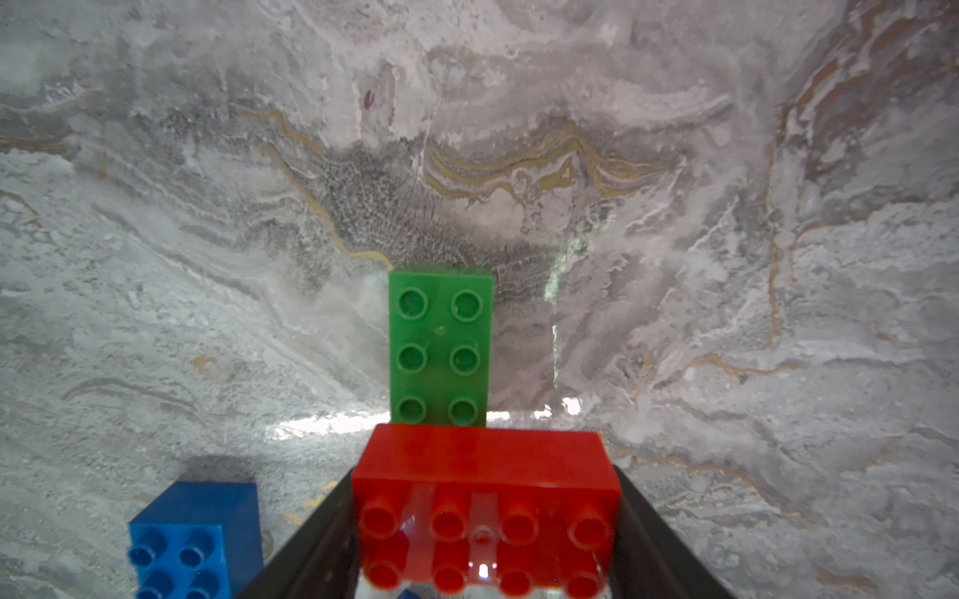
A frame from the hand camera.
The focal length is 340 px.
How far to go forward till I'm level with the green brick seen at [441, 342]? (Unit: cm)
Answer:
2.2 cm
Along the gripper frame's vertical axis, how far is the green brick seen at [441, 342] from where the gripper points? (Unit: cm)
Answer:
up 3.0 cm
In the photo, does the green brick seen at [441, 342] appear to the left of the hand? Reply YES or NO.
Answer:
YES
